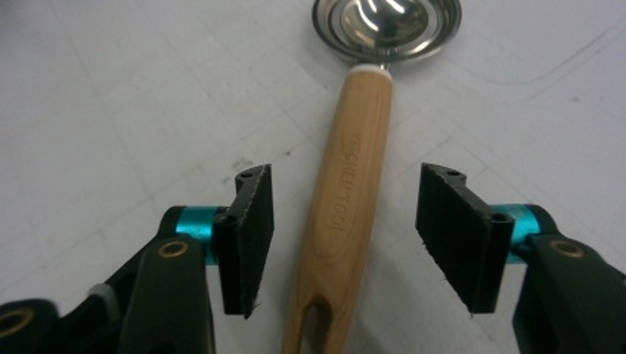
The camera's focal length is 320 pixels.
**Question:** If you measured straight from pixel <288, 288> to pixel <95, 226> with a ruler, what would you get?
(A) 9 cm
(B) 5 cm
**Answer:** A

**Question:** Is pixel <288, 201> located more distant from the camera compared to pixel <427, 317>?
(A) Yes
(B) No
**Answer:** A

**Question:** Range to pixel <95, 226>?
(A) 28 cm
(B) 14 cm
**Answer:** B

**Question:** Compute the depth of pixel <107, 112> in camera coordinates.
(A) 28 cm
(B) 17 cm
**Answer:** B

**Question:** which one is more distant pixel <465, 111> or pixel <288, 288>
(A) pixel <465, 111>
(B) pixel <288, 288>
**Answer:** A

